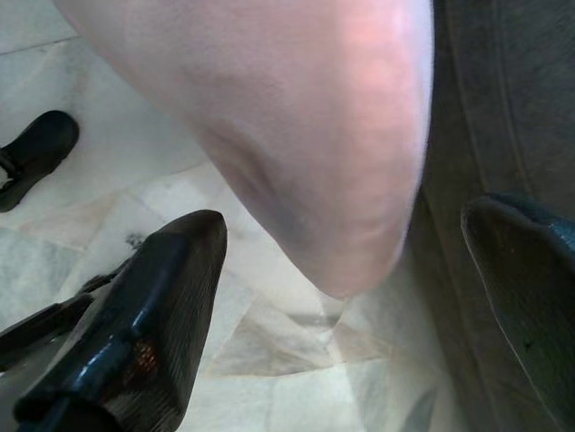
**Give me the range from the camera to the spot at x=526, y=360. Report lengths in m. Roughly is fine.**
0.08 metres

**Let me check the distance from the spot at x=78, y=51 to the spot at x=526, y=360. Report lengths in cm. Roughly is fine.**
71 centimetres

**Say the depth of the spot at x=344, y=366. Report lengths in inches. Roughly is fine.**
30 inches

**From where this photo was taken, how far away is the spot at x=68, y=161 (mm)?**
595 millimetres

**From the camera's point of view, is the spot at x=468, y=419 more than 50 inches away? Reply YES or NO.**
NO

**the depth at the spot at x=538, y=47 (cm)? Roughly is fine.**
30 centimetres

